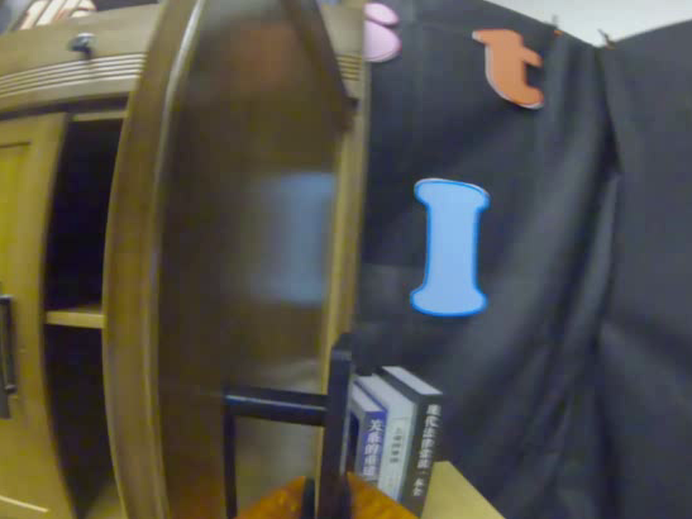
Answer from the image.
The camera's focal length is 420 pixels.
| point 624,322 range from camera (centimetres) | 76.0 |
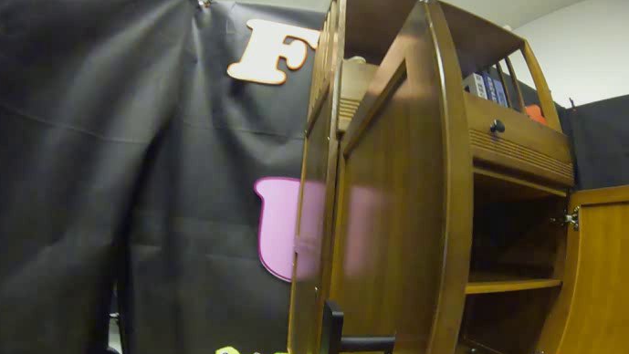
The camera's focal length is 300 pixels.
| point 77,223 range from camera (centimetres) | 33.3 |
